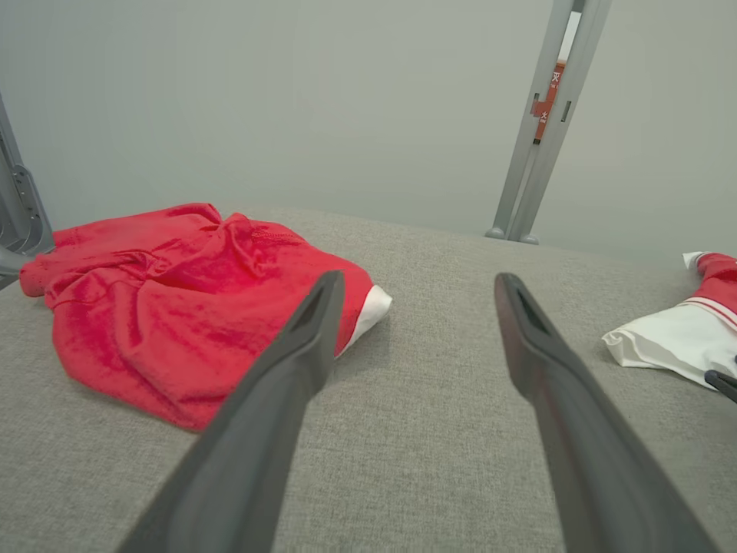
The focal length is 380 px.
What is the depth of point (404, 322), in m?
0.283
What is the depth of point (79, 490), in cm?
16.6
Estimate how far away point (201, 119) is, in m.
0.682
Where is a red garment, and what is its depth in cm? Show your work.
Position in the image: (173, 286)
Edges: (141, 408), (221, 221)
Span in the image = √((221 - 141)² + (408 - 221)²) = 203 px
Actual span ≈ 13.3 cm
Depth = focal length × actual span / span in the image = 380 × 13.3 / 203 = 24.9 cm
